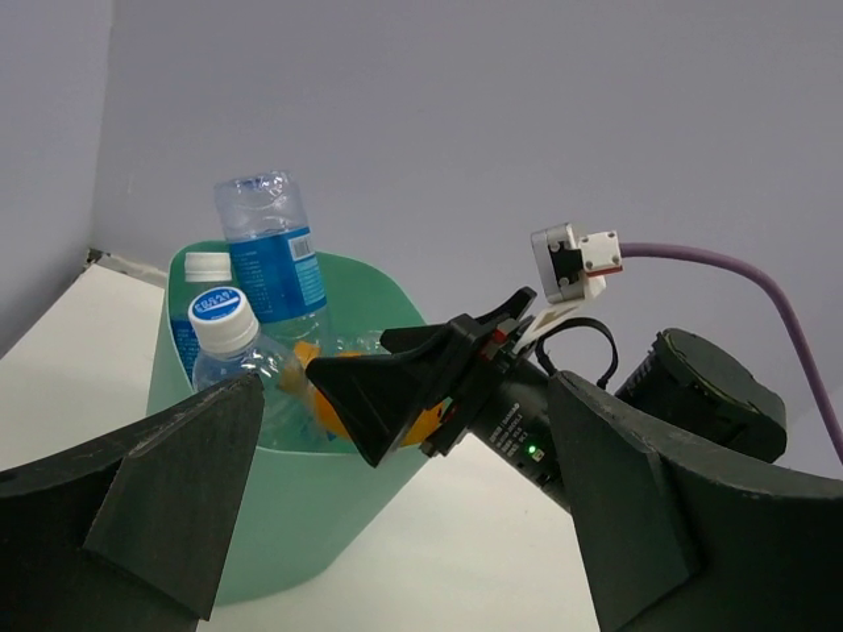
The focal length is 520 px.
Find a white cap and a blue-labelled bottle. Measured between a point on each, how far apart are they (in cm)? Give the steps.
White cap: at (220, 315), depth ≈ 26.5 cm
Blue-labelled bottle: at (261, 210), depth ≈ 37.4 cm
Offset in the image plane ≈ 7.9 cm
Depth offset = 37.4 − 26.5 = 10.9 cm
Straight-line distance = √(offset in the image plane² + depth offset²) = √(7.9² + 10.9²) = 13.5 cm
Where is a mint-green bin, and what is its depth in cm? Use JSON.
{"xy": [308, 503], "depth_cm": 34.6}
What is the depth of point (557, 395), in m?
0.143
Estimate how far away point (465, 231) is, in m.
0.696
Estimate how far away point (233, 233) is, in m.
0.379
